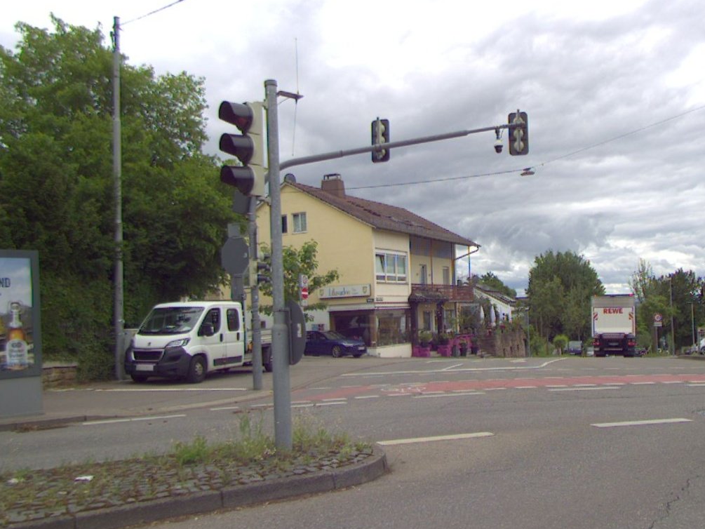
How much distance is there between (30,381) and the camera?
1147cm

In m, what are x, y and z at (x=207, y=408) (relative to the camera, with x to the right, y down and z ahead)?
(-2.39, 2.31, 11.58)

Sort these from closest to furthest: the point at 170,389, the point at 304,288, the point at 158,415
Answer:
the point at 158,415, the point at 170,389, the point at 304,288

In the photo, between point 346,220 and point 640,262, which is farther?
point 640,262

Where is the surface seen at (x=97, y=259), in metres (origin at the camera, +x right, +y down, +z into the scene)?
(-6.83, -0.12, 19.30)

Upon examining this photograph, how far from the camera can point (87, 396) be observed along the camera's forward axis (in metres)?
14.0

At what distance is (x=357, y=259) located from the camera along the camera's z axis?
129 feet

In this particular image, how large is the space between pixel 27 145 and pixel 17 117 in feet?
13.5

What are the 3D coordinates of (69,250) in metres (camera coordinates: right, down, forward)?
(-7.29, -0.34, 18.63)

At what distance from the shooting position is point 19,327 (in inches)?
449

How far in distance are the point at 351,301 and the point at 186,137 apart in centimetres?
1621

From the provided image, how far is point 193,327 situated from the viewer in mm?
18919

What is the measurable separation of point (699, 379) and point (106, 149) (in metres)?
18.3

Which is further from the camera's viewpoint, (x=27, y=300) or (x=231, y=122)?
(x=27, y=300)

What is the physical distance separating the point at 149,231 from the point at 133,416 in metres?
11.3

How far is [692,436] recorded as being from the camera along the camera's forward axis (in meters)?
7.52

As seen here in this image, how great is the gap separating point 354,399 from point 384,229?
28.8m

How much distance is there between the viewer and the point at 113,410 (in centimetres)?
1174

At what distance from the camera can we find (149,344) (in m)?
18.4

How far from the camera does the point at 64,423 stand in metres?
10.4

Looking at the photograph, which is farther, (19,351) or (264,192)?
(19,351)

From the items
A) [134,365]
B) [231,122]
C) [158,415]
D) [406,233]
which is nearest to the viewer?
[231,122]

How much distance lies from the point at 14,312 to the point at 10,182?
724 cm
